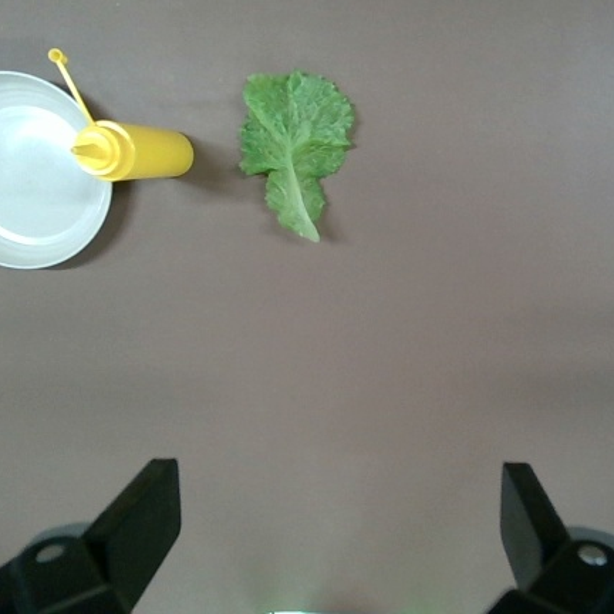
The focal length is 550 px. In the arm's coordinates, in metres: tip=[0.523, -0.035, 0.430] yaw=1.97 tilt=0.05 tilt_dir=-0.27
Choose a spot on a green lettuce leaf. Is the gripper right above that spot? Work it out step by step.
Green lettuce leaf: pixel (296, 138)
Going straight down, the gripper lands at: (379, 269)
Gap right in the image: about -0.081 m
Gap up in the image: about 0.135 m
Image right, in the arm's axes = (cos(yaw), sin(yaw)) = (cos(1.97), sin(1.97)) = (-0.389, 0.921)
Image up, in the arm's axes = (-sin(yaw), cos(yaw)) = (-0.921, -0.389)
Move = gap right * image right + gap up * image up = -0.081 * (-0.389, 0.921) + 0.135 * (-0.921, -0.389) = (-0.093, -0.127) m
New position = tip + move = (0.523, -0.035) + (-0.093, -0.127) = (0.430, -0.162) m
Distance to move = sqrt((-0.093)^2 + (-0.127)^2) = 0.157 m
Lined up (within 0.02 m)? 0.157 >= 0.02, so no
